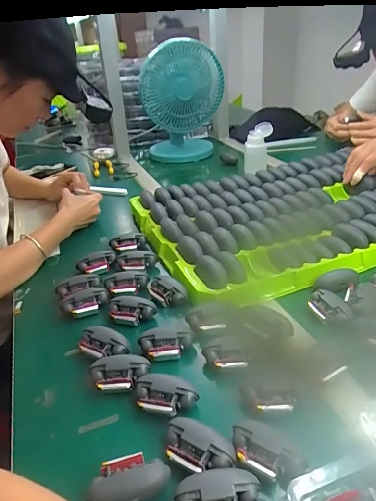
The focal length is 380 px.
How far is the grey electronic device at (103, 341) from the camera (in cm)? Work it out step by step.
Endpoints: (78, 343), (129, 343)
True size ≈ 6.0 cm
Size in pixels = 129 − 78 = 51 px
Depth = focal length × true size / size in pixels = 380 × 6.0 / 51 = 44.7 cm
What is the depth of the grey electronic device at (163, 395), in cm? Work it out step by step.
Endpoints: (134, 387), (199, 398)
True size ≈ 6.5 cm
Size in pixels = √((199 − 134)² + (398 − 387)²) = 66 px
Depth = focal length × true size / size in pixels = 380 × 6.5 / 66 = 37.4 cm
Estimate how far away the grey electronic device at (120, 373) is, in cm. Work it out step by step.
Endpoints: (90, 373), (150, 368)
True size ≈ 6.5 cm
Size in pixels = √((150 − 90)² + (373 − 368)²) = 60 px
Depth = focal length × true size / size in pixels = 380 × 6.5 / 60 = 41.2 cm
